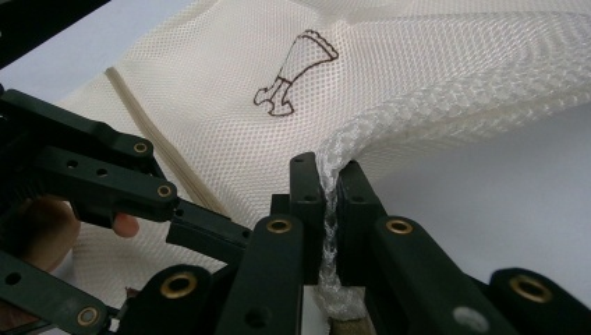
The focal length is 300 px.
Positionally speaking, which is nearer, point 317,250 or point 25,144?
point 317,250

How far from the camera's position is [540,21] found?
157 mm

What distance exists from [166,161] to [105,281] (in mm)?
88

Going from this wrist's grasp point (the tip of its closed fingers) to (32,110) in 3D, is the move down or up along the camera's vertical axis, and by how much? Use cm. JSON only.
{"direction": "up", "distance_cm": 2.7}

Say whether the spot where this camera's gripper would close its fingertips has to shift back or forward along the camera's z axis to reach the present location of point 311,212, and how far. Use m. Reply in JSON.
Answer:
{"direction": "back", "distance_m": 0.032}

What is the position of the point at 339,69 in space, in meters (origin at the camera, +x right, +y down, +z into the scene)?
(0.031, -0.068, 0.209)

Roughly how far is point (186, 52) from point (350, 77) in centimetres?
18.6

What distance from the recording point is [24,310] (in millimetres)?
85

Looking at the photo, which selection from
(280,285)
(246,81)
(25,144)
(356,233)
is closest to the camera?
(280,285)

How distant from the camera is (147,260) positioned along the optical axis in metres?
0.173

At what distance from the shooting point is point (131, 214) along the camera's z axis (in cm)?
12.4

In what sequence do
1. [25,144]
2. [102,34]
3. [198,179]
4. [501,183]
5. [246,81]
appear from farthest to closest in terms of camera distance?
[102,34] → [246,81] → [198,179] → [501,183] → [25,144]

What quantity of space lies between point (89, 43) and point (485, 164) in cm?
45.0

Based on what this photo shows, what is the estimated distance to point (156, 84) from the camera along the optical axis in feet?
0.946

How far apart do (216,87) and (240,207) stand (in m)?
0.124

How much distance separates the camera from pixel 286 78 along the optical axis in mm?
225

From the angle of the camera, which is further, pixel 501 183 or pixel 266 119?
pixel 266 119

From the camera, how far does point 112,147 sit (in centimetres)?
12.2

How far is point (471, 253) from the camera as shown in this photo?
15.2cm

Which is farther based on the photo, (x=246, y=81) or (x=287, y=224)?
(x=246, y=81)

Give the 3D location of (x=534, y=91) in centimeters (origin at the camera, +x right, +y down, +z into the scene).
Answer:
(9.0, -2.8, 11.3)

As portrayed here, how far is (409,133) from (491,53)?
0.087m

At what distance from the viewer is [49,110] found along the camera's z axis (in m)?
0.114

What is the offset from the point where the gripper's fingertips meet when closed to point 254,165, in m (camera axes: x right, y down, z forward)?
(-0.036, -0.008, 0.088)

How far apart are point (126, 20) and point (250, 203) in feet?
1.162

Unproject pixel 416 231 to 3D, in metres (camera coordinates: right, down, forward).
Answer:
(0.027, 0.014, 0.068)

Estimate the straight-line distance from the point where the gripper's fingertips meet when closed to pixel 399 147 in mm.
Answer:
46
